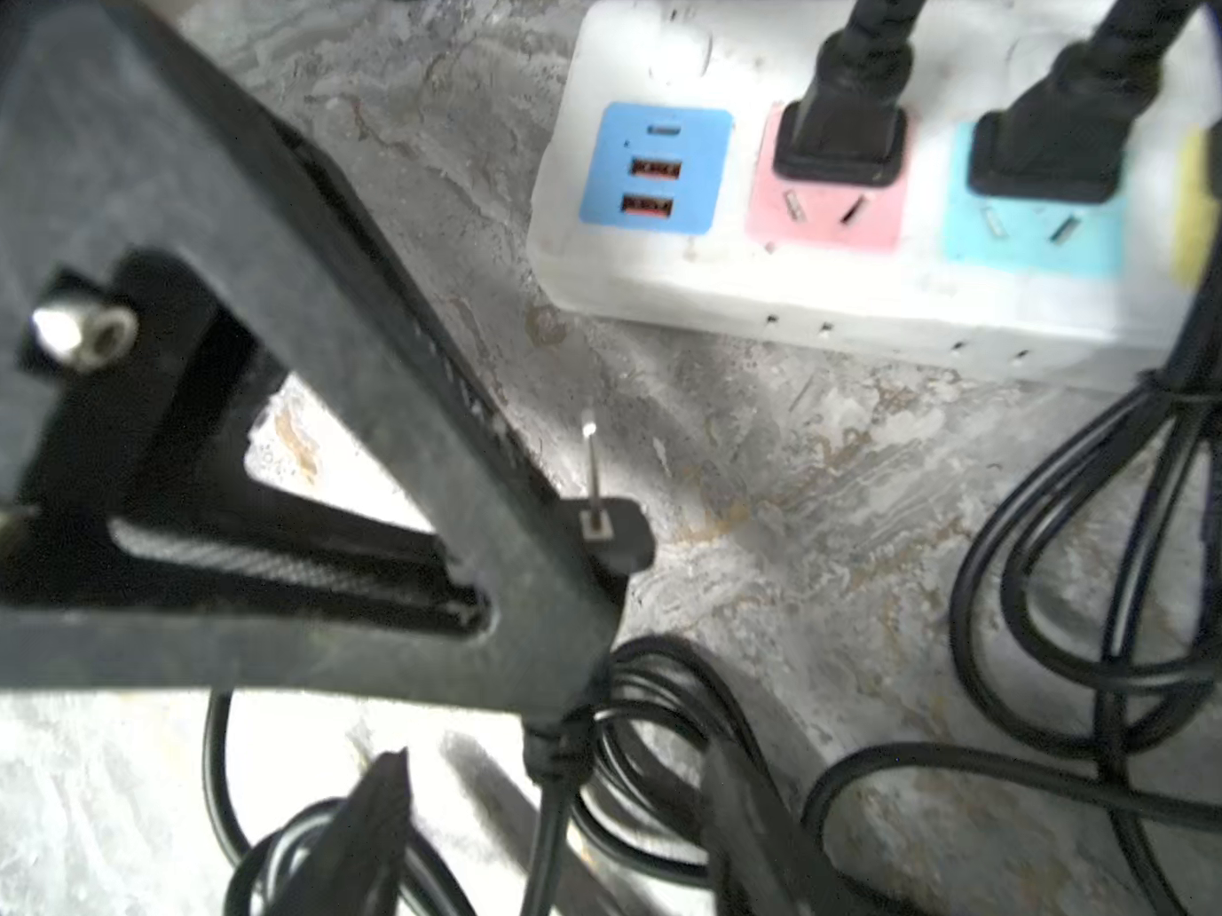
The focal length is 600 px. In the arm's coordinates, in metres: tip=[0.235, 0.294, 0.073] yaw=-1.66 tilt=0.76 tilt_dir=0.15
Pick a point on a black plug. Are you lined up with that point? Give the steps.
Black plug: pixel (1046, 147)
Where the gripper would land, going straight down: (633, 726)
Error right in the image ≈ 0.090 m
Error up in the image ≈ 0.111 m
Image right, in the arm's axes = (cos(yaw), sin(yaw)) = (cos(-1.66), sin(-1.66)) = (-0.089, -0.996)
Image up, in the arm's axes = (-sin(yaw), cos(yaw)) = (0.996, -0.089)
Move = error right · image right + error up · image up = 0.090 · (-0.089, -0.996) + 0.111 · (0.996, -0.089) = (0.103, -0.100) m
Target = tip + move = (0.235, 0.294) + (0.103, -0.100) = (0.338, 0.194) m
Distance to move = √(0.103² + (-0.100)²) = 0.144 m
Lined up (within 0.02 m)? 0.144 ≥ 0.02, so no
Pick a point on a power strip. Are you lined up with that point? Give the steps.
Power strip: pixel (993, 288)
Where the gripper would land, going straight down: (633, 726)
Error right in the image ≈ 0.082 m
Error up in the image ≈ 0.090 m
Image right, in the arm's axes = (cos(yaw), sin(yaw)) = (cos(-1.66), sin(-1.66)) = (-0.089, -0.996)
Image up, in the arm's axes = (-sin(yaw), cos(yaw)) = (0.996, -0.089)
Move = error right · image right + error up · image up = 0.082 · (-0.089, -0.996) + 0.090 · (0.996, -0.089) = (0.082, -0.090) m
Target = tip + move = (0.235, 0.294) + (0.082, -0.090) = (0.317, 0.204) m
Distance to move = √(0.082² + (-0.090)²) = 0.122 m
Lined up (within 0.02 m)? 0.122 ≥ 0.02, so no
